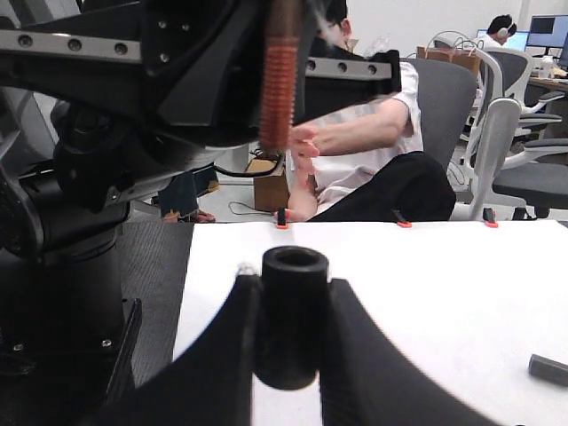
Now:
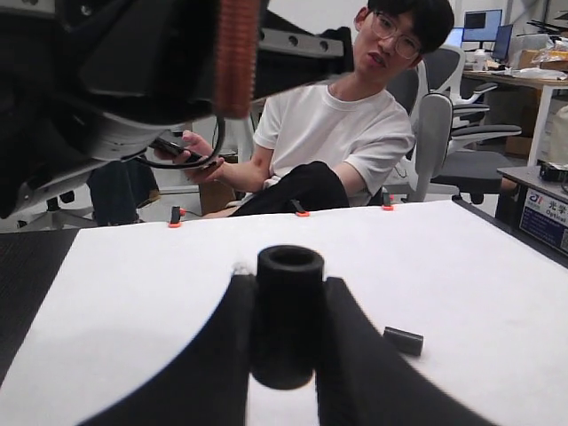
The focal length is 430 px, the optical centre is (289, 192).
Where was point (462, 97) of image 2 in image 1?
[526, 105]
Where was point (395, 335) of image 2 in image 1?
[542, 364]
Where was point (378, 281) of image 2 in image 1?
[504, 303]
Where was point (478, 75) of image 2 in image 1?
[544, 83]
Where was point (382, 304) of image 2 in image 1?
[515, 328]
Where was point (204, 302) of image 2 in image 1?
hidden
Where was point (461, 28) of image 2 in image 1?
[526, 32]
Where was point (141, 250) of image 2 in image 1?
[258, 249]
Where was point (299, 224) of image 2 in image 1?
[401, 235]
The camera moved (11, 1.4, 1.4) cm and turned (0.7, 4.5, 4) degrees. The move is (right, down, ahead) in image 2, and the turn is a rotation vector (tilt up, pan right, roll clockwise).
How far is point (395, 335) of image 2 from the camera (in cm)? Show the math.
Same point in image 1: (542, 364)
Lens distortion: small
Corrected for the turn = (542, 364) rotated by (-0.7, -4.5, -4) degrees = (510, 346)
Parallax in x = 510 - 395 = 115 px
Pixels from centre = 510 - 289 = 221 px
Depth = (focal length * move right - pixels from centre * move ahead) / parallax = (430 * 11 - 221 * 1.4) / 115 = (4730 - 309.4) / 115 = 4420.6 / 115 = 38.4 cm
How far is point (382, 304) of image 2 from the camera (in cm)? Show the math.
Same point in image 1: (515, 328)
Lens distortion: small
Corrected for the turn = (515, 328) rotated by (-0.7, -4.5, -4) degrees = (483, 314)
Parallax in x = 483 - 382 = 101 px
Pixels from centre = 483 - 289 = 194 px
Depth = (focal length * move right - pixels from centre * move ahead) / parallax = (430 * 11 - 194 * 1.4) / 101 = (4730 - 271.6) / 101 = 4458.4 / 101 = 44.1 cm
